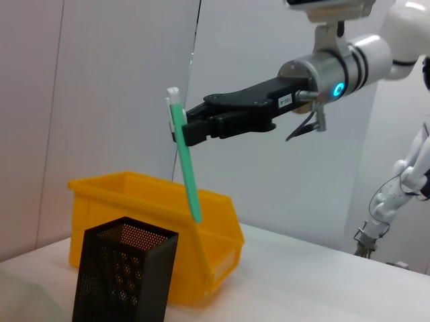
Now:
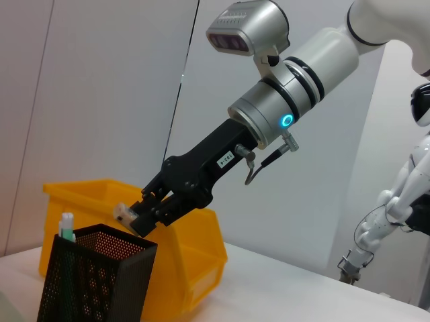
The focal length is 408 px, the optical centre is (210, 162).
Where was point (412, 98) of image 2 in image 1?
[423, 65]
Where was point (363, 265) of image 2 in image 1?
[380, 236]
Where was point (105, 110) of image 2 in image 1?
[118, 104]
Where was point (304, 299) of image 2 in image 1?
[320, 275]
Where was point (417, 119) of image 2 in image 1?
[428, 87]
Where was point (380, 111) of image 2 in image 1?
[392, 80]
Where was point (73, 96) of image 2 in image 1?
[88, 94]
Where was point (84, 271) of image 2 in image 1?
[114, 262]
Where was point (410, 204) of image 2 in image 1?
[425, 174]
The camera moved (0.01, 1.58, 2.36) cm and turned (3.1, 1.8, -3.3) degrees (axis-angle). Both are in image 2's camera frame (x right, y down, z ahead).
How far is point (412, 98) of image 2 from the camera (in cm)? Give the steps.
Same point in image 1: (423, 65)
Lens distortion: small
Without the rotation = (423, 65) rotated by (-3.1, -1.8, 3.3) degrees = (409, 101)
Parallax in x = 409 - 412 = -3 px, too small to triangulate
Estimated depth: about 201.9 cm
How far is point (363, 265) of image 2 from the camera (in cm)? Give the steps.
Same point in image 1: (380, 236)
Lens distortion: small
Without the rotation = (380, 236) rotated by (-3.1, -1.8, 3.3) degrees = (362, 267)
Parallax in y = 267 - 265 = 2 px, too small to triangulate
Estimated depth: about 196.5 cm
